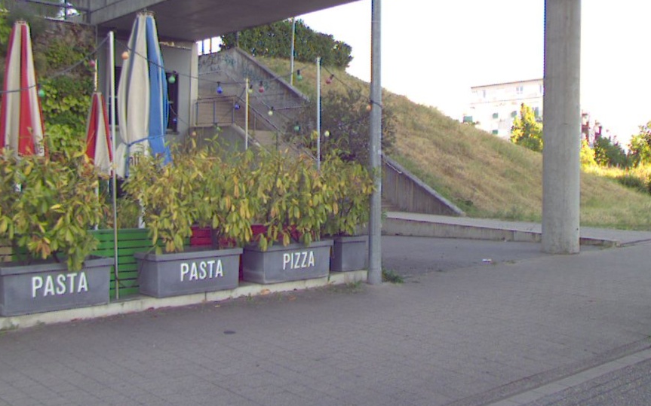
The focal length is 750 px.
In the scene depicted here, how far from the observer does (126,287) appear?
8259 mm

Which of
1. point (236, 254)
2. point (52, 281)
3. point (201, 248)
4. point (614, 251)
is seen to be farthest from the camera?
point (614, 251)

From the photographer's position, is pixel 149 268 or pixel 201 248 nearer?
pixel 149 268

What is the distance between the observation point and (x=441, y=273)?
382 inches

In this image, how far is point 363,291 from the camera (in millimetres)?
8330

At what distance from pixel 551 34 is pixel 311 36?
728 inches

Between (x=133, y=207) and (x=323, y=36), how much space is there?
79.5ft

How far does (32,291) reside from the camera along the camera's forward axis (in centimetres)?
640

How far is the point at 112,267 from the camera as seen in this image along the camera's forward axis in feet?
24.1

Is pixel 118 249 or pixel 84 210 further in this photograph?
pixel 118 249

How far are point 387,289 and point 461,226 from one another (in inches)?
314

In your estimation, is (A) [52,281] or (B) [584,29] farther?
(B) [584,29]

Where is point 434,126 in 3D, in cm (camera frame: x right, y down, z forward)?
(411, -283, 2848)

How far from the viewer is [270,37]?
93.3 ft

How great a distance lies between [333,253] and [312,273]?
0.76 metres

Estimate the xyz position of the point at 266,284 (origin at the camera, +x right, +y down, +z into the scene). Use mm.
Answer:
(-647, 853, 8217)

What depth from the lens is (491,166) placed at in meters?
26.4

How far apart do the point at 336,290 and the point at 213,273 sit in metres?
1.46

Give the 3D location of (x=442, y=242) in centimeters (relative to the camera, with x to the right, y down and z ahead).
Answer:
(220, 71, 1427)

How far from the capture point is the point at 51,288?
6492mm

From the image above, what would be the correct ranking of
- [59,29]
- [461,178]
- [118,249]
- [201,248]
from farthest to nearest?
[461,178] → [59,29] → [201,248] → [118,249]

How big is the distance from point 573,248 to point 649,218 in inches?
294

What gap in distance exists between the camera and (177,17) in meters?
20.7
